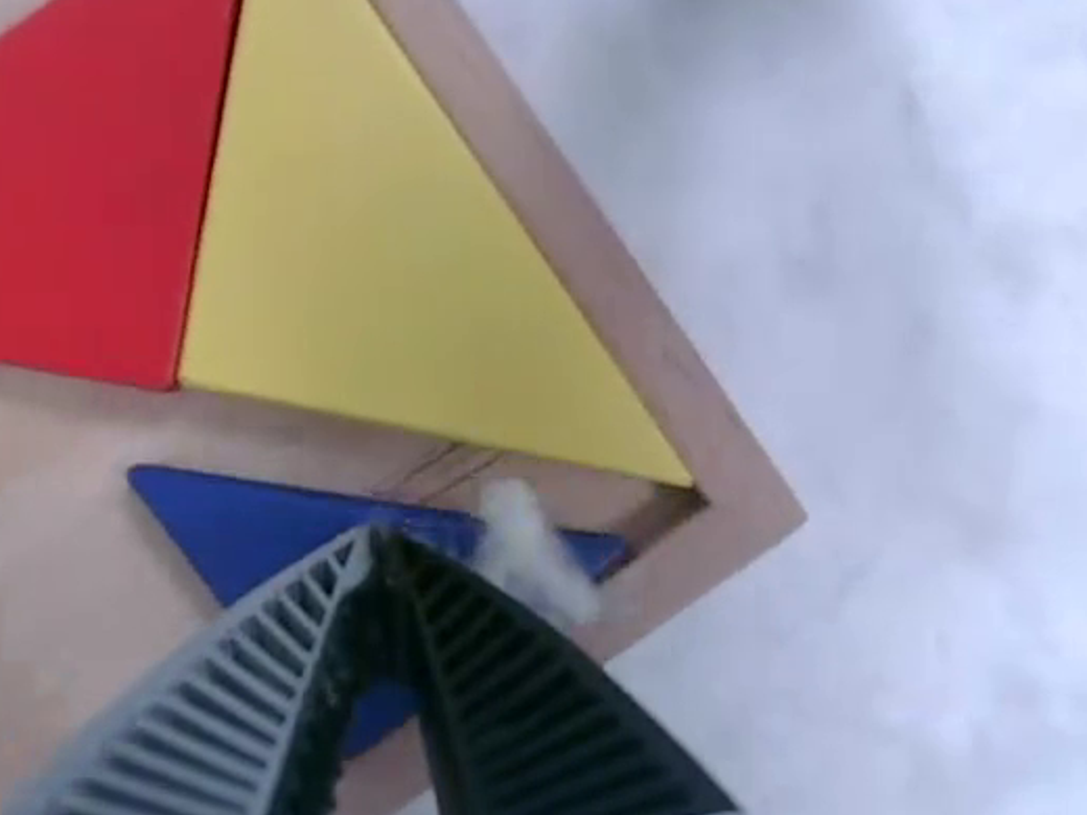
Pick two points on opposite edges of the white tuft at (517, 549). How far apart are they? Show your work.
Physical size: about 2.3 cm
Edges: (479, 491), (570, 631)
Size in pixels = sqrt((570 - 479)^2 + (631 - 491)^2) = 167 px
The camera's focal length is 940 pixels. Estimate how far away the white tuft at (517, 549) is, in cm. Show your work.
Depth = focal length * physical size / size in pixels = 940 * 2.3 / 167 = 12.9 cm
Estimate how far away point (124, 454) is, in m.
0.132
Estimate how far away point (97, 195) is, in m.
0.125
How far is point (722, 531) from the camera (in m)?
0.131
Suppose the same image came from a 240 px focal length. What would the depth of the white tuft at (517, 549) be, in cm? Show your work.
Depth = focal length * physical size / size in pixels = 240 * 2.3 / 167 = 3.3 cm
